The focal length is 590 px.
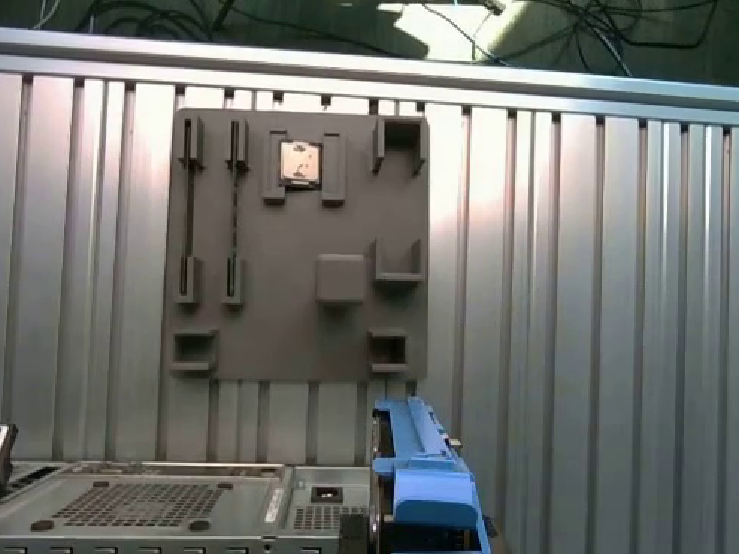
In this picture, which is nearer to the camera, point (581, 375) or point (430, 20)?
point (581, 375)

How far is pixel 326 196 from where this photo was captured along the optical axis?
477 millimetres

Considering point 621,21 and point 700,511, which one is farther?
point 621,21

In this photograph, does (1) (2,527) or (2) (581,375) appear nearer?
(1) (2,527)

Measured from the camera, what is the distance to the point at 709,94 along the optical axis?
20.84 inches

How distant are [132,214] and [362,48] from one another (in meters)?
1.037

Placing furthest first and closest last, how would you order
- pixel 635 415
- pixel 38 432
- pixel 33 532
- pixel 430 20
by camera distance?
pixel 430 20
pixel 635 415
pixel 38 432
pixel 33 532

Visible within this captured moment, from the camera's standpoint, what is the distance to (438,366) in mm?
491

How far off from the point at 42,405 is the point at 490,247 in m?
0.387

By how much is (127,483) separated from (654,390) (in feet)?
1.407

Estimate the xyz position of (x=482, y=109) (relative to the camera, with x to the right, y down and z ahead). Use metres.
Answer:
(0.098, -0.144, 0.516)

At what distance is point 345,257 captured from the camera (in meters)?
0.346

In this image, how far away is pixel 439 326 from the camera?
495 millimetres

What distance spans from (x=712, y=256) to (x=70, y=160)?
0.554 m

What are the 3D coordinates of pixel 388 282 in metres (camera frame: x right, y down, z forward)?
(0.016, 0.005, 0.474)

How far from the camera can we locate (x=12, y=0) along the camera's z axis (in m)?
1.350

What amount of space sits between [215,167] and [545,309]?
29.9 cm

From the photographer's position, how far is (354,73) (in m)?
0.511

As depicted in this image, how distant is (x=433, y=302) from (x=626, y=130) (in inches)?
9.13

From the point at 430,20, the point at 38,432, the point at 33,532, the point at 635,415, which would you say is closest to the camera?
the point at 33,532

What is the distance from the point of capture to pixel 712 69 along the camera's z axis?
1437 millimetres

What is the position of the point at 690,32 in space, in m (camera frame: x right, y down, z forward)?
(0.784, -0.597, 1.441)

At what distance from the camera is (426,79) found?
51.5 centimetres
